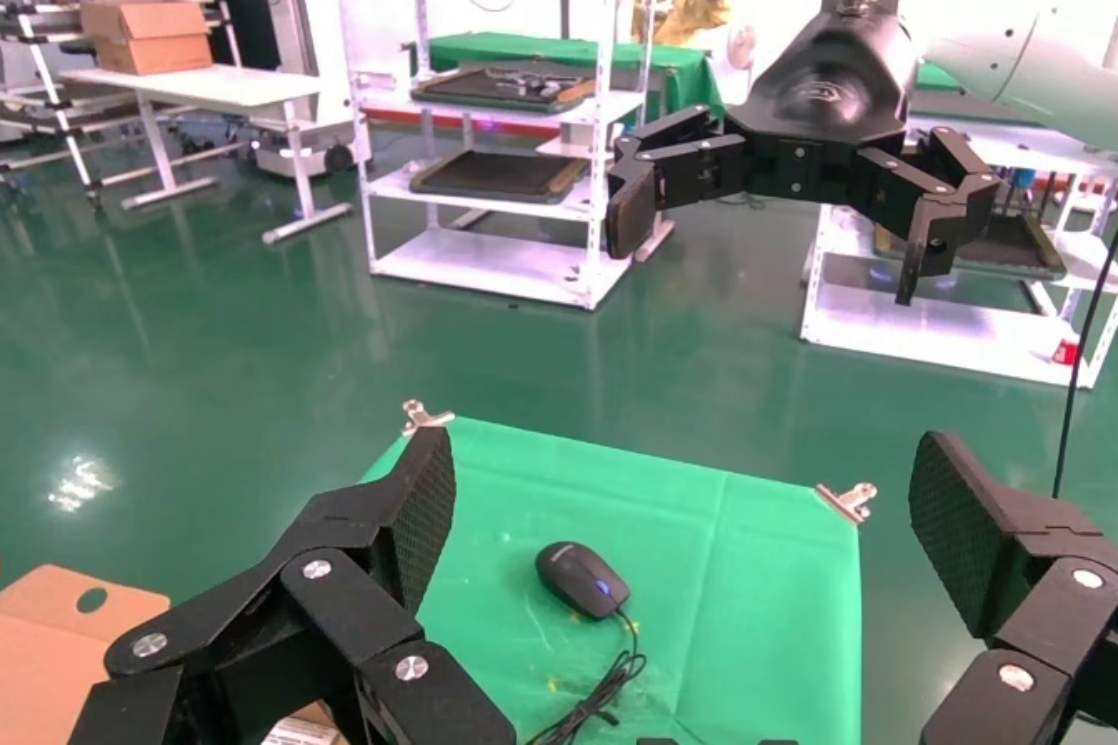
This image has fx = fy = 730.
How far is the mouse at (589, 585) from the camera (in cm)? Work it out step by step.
Physical size: about 9.5 cm
Opposite edges: (545, 547), (617, 609)
Apparent size = sqrt((617 - 545)^2 + (609 - 547)^2) = 95 px
Depth = focal length * physical size / apparent size = 730 * 9.5 / 95 = 73.0 cm
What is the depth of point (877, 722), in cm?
142.6
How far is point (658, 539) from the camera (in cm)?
78.5
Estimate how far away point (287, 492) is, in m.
1.90
